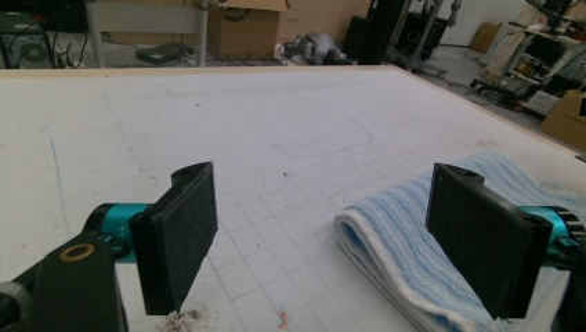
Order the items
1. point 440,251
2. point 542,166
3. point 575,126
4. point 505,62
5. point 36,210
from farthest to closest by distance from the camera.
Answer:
point 505,62
point 575,126
point 542,166
point 440,251
point 36,210

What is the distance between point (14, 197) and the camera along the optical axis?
0.666 ft

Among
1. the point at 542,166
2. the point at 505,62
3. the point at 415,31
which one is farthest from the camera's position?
the point at 505,62

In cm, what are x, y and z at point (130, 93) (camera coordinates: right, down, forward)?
(-19.1, -8.6, 35.1)

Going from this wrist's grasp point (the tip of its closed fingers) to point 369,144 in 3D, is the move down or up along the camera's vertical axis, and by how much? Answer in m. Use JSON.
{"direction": "up", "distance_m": 0.034}

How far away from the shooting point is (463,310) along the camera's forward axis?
0.655 feet

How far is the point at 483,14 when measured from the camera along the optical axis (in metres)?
3.811

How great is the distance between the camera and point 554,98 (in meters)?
2.779

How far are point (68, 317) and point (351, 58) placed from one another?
117.27 inches

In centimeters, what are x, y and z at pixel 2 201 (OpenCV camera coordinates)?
(-19.4, 2.3, 19.8)

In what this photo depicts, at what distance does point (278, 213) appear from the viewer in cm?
24.1

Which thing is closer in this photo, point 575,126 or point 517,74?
point 575,126

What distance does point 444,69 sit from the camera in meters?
3.523

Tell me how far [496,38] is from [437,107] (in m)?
4.251

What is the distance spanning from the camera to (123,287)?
0.556 ft

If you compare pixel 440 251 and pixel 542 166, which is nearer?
pixel 440 251

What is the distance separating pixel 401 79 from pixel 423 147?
0.306 m

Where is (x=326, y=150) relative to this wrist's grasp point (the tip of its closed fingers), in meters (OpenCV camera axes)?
(0.028, -0.026, 0.226)

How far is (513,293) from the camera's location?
6.5 cm

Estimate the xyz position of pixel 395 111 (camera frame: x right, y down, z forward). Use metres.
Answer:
(0.166, -0.089, 0.485)

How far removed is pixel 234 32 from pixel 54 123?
2254mm

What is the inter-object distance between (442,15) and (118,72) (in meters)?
3.989

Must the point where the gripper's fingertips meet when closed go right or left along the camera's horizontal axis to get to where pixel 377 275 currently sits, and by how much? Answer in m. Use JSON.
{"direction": "right", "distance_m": 0.049}

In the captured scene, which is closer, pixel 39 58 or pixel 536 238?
pixel 536 238

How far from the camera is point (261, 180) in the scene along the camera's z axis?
10.70 inches

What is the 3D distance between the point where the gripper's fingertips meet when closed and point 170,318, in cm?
11.7

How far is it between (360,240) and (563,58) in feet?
13.190
